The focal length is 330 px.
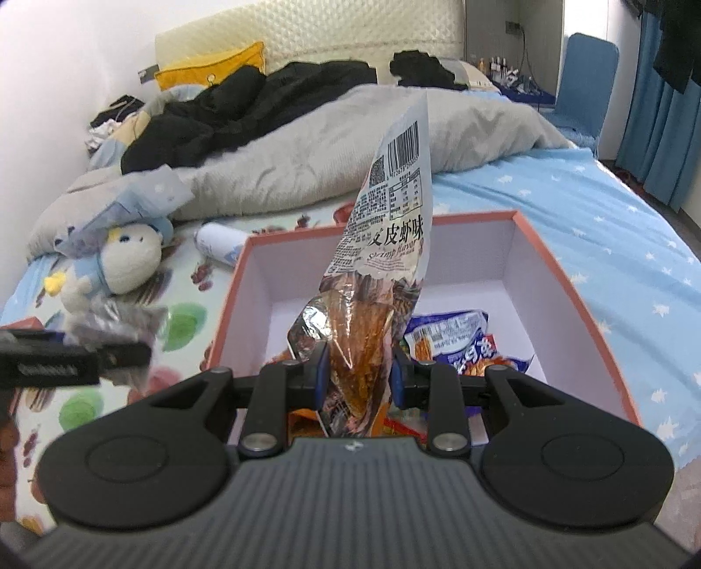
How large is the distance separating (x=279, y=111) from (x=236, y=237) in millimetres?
431

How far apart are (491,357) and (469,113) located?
55.3 cm

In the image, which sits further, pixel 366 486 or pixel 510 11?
pixel 510 11

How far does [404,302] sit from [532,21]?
2.13 m

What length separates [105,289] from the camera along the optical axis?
44.5 cm

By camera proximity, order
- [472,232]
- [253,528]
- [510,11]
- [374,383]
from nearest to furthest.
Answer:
1. [253,528]
2. [374,383]
3. [472,232]
4. [510,11]

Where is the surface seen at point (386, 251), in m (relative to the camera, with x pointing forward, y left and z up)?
(0.144, -0.014, 0.008)

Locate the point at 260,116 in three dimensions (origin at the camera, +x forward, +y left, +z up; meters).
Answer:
(0.714, 0.234, 0.380)

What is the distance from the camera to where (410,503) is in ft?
0.13

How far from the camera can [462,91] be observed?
1.21 metres

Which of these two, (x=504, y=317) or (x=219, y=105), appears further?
(x=219, y=105)

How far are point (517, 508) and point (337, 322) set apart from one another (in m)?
0.11

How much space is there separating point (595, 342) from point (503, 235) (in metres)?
0.19

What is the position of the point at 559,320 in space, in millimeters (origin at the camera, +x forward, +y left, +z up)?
(289, -212, -53)

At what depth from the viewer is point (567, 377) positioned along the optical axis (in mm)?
270

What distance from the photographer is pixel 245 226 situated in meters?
0.59

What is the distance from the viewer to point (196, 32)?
1.32 metres

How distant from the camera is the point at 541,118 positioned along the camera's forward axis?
2.249ft

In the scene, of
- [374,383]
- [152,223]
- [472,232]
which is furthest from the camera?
[152,223]

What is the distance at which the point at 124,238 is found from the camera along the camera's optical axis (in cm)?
45.3

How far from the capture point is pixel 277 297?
440mm

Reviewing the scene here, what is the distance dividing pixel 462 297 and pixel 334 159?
35.0 cm

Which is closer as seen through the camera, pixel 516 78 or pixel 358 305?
pixel 358 305
